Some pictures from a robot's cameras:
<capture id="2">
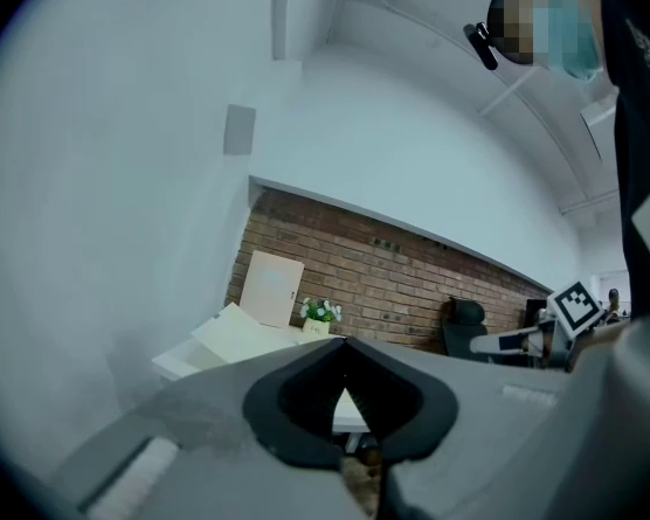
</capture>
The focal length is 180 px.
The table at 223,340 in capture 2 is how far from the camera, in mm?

370 mm.

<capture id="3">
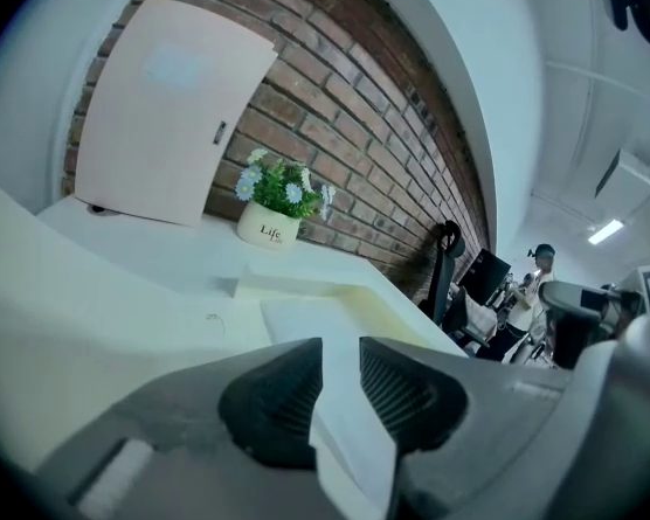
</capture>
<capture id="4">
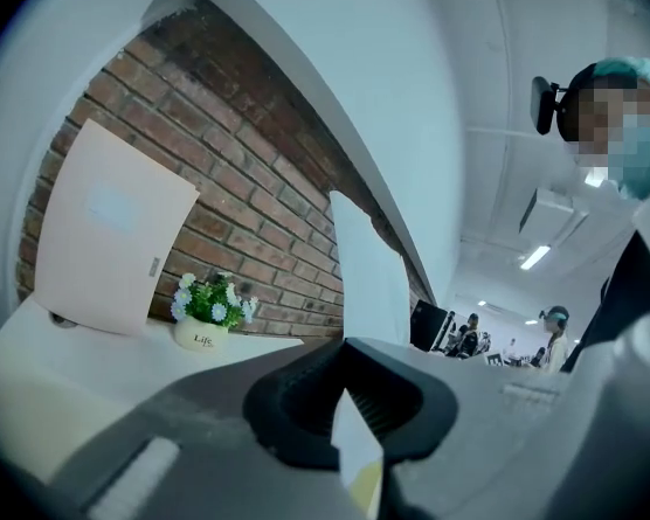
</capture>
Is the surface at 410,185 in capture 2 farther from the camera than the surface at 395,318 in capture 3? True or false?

True.

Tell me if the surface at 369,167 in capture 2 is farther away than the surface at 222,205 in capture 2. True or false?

True.

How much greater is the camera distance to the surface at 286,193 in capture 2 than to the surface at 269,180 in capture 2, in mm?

147 mm.

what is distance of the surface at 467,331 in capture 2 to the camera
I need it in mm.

845 mm.

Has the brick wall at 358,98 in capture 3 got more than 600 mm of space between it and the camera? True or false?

False.

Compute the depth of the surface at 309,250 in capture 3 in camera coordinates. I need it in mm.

450 mm.

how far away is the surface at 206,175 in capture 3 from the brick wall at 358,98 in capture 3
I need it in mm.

384 mm.

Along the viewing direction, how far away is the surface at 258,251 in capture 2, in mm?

788 mm.

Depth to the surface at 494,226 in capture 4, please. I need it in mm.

2181 mm.

